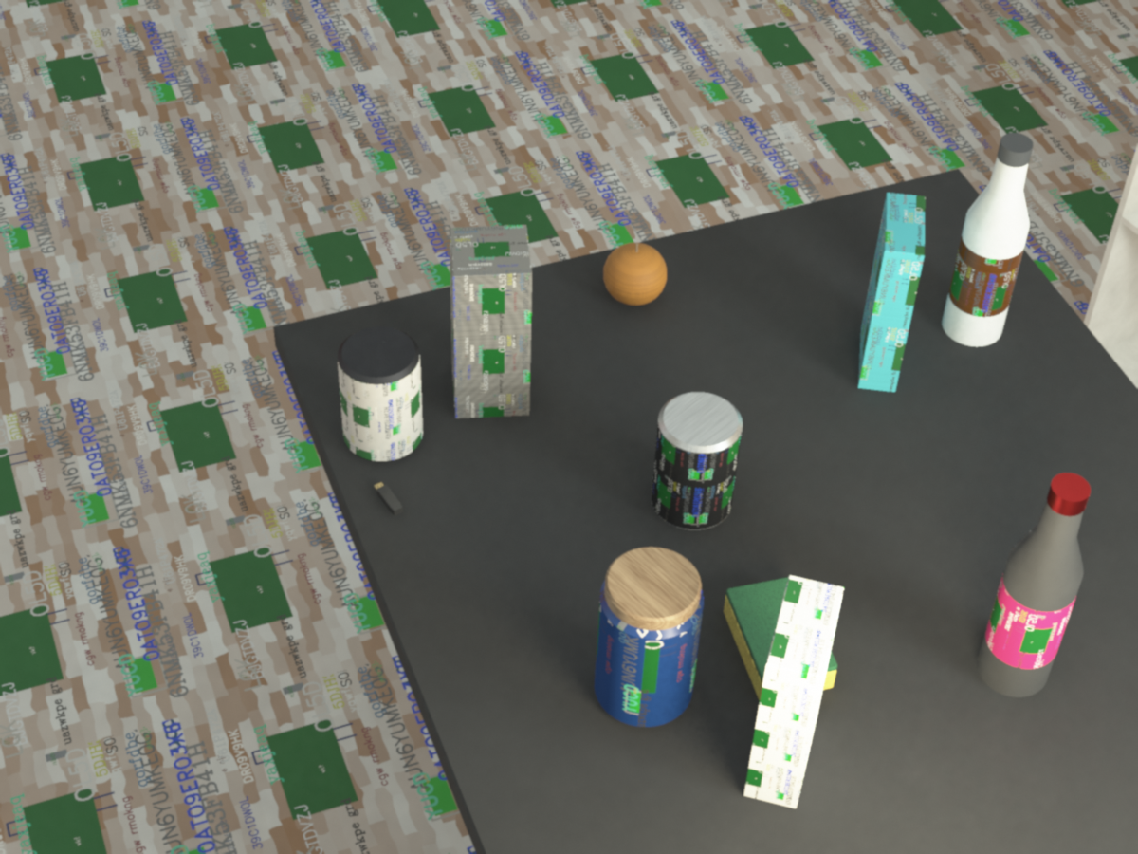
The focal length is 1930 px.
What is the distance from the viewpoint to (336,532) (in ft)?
8.356

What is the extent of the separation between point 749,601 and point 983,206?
0.460m

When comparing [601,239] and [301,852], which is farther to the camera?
[601,239]

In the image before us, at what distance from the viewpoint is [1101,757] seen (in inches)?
62.53

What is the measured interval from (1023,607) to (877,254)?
1.391ft

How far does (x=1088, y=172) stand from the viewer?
122.86 inches

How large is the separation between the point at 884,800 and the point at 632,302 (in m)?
0.597

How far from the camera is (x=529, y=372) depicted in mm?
1799

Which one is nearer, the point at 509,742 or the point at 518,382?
the point at 509,742

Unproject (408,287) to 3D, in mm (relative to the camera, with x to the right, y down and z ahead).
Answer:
(-240, -209, 2883)

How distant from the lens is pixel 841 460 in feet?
5.943

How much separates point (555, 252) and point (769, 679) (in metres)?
1.584

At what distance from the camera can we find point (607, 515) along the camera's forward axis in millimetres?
1756

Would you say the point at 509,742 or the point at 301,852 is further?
the point at 301,852

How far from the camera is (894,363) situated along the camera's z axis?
1849 millimetres

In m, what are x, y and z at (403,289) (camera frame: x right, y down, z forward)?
(-0.247, -0.204, 2.879)

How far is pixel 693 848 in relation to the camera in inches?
59.76

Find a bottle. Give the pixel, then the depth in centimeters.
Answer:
(990, 250), 183.5 centimeters
